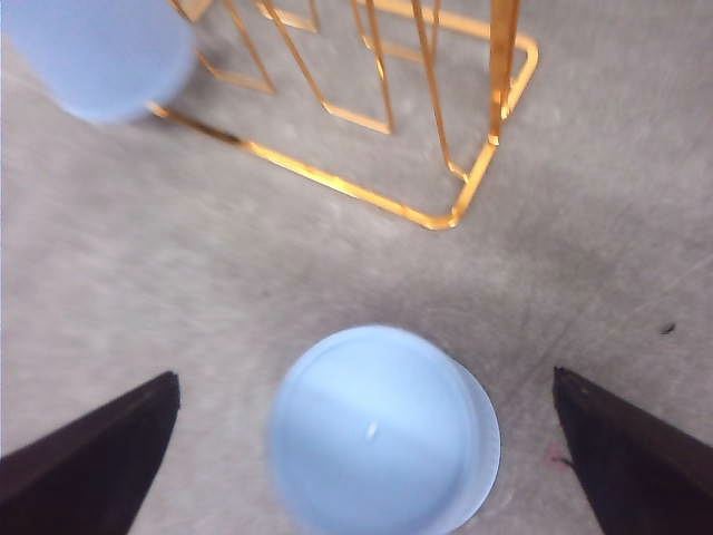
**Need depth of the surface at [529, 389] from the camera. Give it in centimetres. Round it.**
Around 23 centimetres

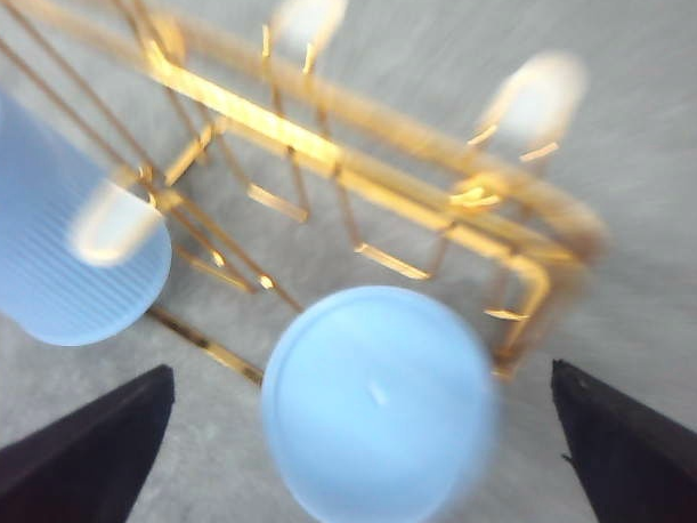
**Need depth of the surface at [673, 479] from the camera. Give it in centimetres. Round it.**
Around 8 centimetres

